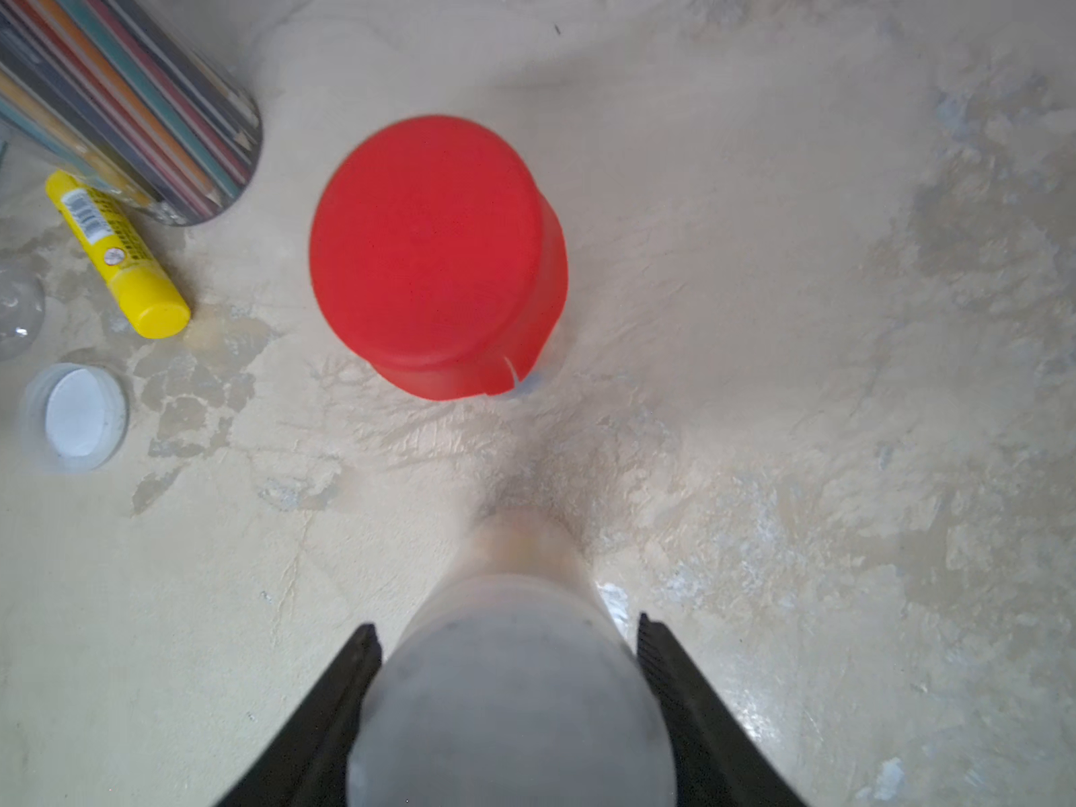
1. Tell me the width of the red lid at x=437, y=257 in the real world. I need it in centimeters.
roughly 7.5 centimeters
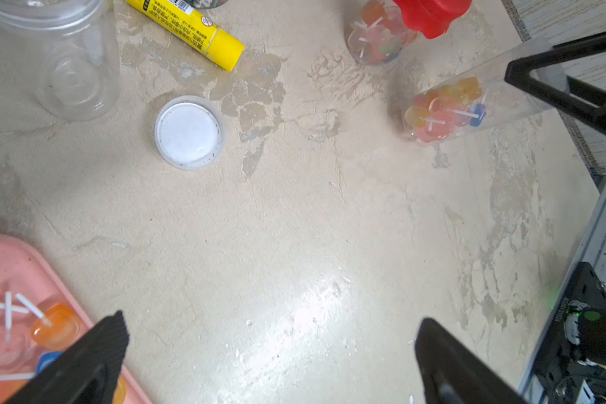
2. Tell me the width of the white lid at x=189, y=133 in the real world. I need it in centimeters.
roughly 5.3 centimeters
